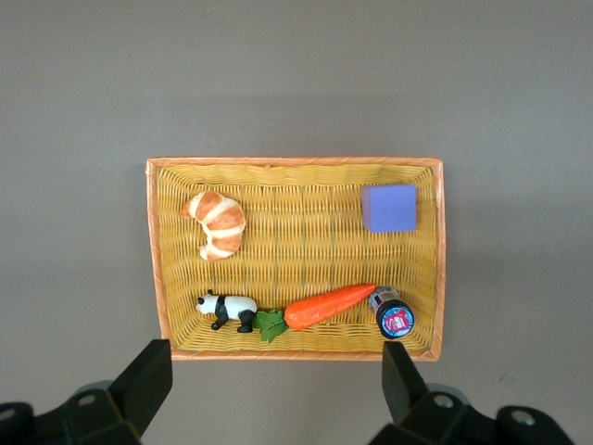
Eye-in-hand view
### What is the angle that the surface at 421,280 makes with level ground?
67 deg

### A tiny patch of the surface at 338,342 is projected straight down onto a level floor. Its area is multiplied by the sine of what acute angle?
11 deg

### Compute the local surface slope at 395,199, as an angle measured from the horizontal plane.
1 deg

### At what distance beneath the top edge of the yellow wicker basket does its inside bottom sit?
2.5 inches

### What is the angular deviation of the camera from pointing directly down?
7 deg

